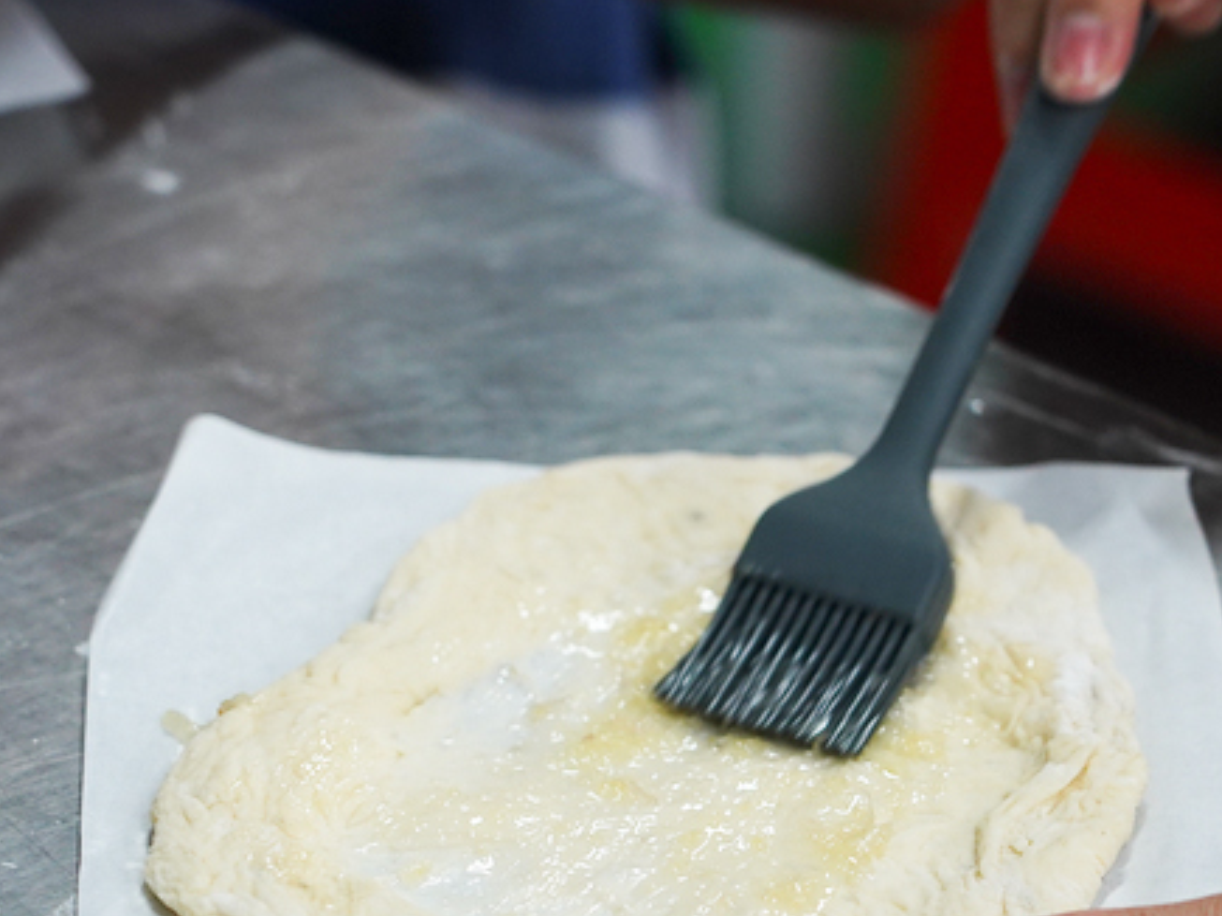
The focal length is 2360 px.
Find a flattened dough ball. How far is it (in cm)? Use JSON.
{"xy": [636, 810], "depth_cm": 39.4}
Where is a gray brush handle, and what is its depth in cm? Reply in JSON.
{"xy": [987, 273], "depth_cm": 44.0}
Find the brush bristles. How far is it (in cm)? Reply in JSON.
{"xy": [793, 667], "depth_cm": 41.1}
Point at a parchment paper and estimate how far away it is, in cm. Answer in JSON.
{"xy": [327, 568], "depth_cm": 44.9}
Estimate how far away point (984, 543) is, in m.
0.45
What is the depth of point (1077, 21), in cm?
43.9
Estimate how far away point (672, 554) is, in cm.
44.8
